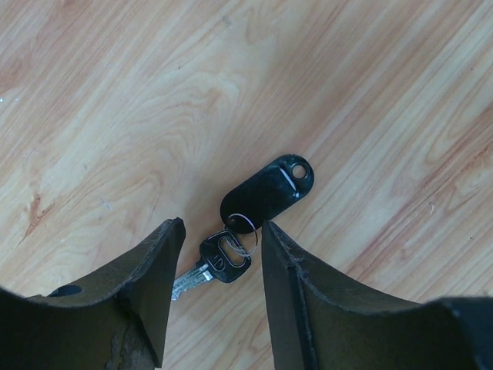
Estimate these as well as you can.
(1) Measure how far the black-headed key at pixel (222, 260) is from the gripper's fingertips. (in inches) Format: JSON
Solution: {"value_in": 0.8}
